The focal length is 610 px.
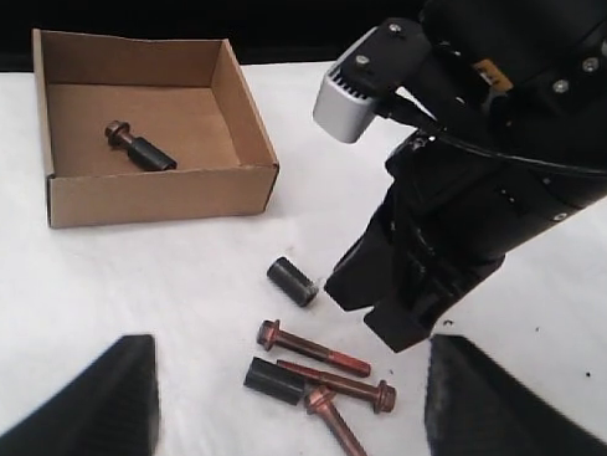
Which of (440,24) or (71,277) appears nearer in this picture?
(440,24)

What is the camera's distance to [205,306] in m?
0.40

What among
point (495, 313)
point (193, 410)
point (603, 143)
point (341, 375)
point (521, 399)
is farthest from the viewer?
point (495, 313)

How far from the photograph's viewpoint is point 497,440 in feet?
0.29

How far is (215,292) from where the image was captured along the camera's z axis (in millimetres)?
406

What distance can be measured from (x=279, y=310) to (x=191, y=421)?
0.10 meters

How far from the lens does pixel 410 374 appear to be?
0.41 metres

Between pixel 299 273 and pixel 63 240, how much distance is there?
0.16 metres

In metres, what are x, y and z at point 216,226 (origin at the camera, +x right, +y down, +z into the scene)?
(-0.063, -0.001, 0.442)

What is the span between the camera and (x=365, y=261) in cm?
26.6

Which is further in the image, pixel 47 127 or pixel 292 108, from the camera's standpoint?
pixel 292 108

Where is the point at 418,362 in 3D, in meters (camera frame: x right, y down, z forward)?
(0.077, 0.089, 0.415)

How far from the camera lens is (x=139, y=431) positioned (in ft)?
0.35

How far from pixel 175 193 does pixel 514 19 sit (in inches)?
10.24

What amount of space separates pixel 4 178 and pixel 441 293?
1.040ft

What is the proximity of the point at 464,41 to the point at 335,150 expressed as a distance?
314 millimetres

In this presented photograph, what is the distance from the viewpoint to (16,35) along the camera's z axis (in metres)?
0.52

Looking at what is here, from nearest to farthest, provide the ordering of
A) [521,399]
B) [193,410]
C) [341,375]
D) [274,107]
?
[521,399] → [193,410] → [341,375] → [274,107]

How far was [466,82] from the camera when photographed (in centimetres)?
23.7

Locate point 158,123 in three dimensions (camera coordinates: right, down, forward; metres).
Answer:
(-0.118, -0.085, 0.492)

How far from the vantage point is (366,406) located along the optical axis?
38.2cm

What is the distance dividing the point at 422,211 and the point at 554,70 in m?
0.07

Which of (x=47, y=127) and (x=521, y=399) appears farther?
(x=47, y=127)
